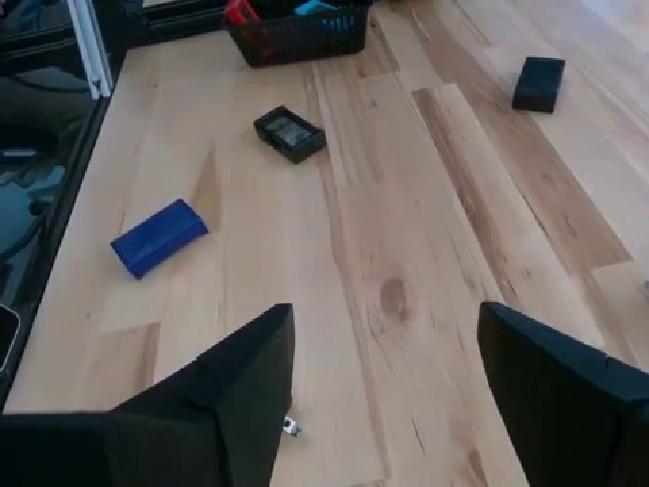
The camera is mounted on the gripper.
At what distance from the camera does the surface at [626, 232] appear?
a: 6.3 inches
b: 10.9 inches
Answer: b
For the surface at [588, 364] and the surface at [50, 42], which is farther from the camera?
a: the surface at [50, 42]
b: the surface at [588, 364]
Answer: a
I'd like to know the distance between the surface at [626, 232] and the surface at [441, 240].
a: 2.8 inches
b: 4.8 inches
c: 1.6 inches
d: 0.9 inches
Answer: b
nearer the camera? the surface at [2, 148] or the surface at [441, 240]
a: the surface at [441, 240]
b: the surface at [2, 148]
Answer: a
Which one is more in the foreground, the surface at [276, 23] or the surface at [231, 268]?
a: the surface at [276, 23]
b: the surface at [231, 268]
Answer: b
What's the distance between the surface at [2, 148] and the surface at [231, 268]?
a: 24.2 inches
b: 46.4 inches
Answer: b
